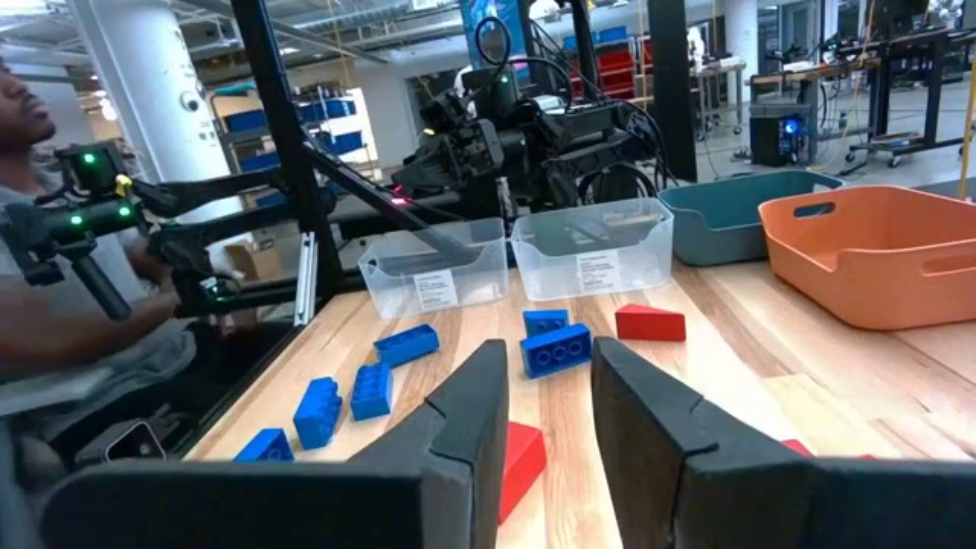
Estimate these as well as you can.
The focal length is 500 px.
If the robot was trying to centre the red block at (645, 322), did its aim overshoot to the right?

no

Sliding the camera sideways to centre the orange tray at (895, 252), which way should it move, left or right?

right

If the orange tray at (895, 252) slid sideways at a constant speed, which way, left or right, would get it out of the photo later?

left

